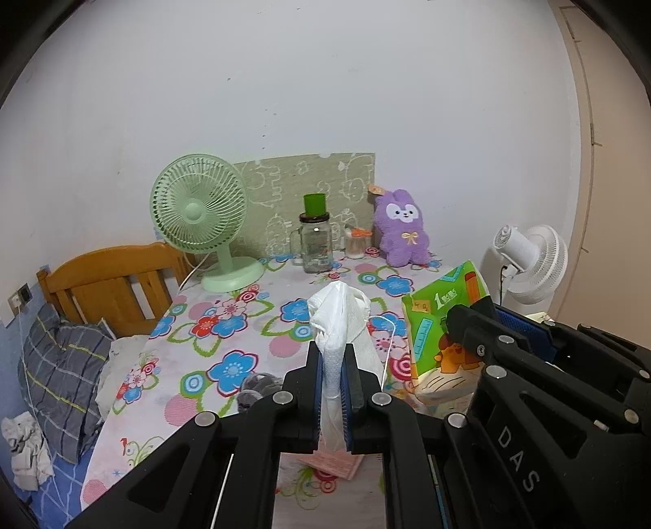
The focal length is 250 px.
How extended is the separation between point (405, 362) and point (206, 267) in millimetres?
610

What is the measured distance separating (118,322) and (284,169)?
0.855 meters

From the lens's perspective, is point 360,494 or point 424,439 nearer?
point 424,439

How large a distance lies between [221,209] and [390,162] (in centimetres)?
47.4

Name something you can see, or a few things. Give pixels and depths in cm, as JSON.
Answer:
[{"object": "pack", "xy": [440, 326], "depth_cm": 13.1}, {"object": "crumpled white tissue", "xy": [340, 313], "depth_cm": 12.4}, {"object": "floral tablecloth", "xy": [244, 326], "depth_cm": 44.5}]

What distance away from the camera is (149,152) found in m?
0.517

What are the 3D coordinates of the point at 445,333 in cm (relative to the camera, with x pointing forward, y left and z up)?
(12.7, -6.5, -2.7)

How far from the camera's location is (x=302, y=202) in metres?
0.669

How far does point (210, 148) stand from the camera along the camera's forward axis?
1.822ft

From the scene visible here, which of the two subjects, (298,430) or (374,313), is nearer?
(298,430)

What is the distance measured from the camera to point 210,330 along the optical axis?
0.435 m

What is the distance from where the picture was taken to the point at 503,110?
54.6cm

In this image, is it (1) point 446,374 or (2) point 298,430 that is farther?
(1) point 446,374

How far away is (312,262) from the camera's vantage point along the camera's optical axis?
0.600 meters

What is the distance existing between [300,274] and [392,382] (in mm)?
367

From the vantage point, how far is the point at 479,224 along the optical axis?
29.58 inches

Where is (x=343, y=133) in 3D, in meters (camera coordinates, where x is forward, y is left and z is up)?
(0.585, -0.040, 0.405)

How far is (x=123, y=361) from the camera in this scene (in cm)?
45.1
